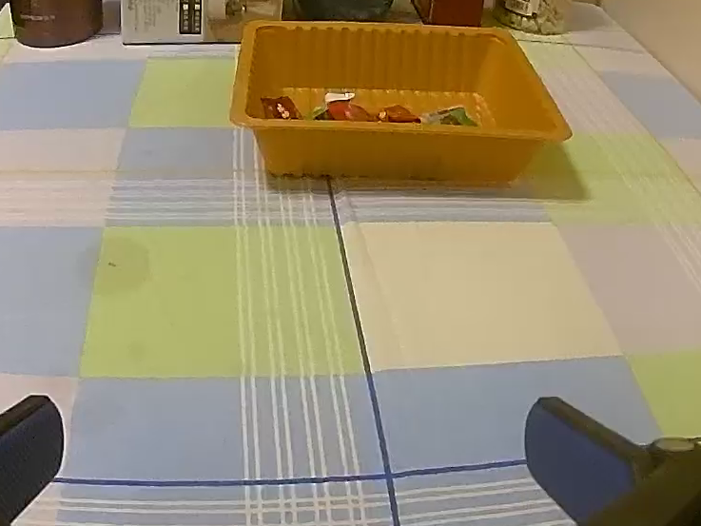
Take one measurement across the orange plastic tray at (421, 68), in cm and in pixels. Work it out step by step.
True size ≈ 26.8 cm
Opposite edges: (234, 94), (558, 110)
Size in the image = sqrt((558 - 234)^2 + (110 - 94)^2) = 324 px
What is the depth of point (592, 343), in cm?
44.1
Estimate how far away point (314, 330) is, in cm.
44.9
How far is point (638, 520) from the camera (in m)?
0.072
